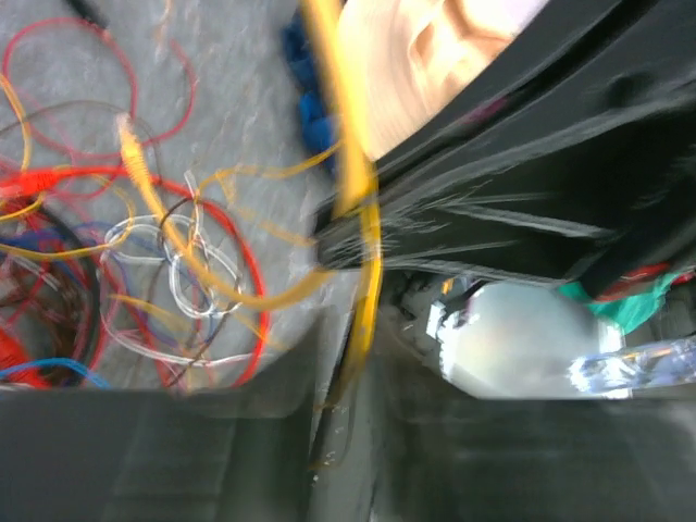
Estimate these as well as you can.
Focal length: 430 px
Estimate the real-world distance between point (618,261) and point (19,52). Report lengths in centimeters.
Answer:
I get 38.0 centimetres.
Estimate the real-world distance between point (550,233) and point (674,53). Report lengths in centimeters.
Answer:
I get 6.0 centimetres.
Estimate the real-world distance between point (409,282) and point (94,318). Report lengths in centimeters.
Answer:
I get 29.8 centimetres.
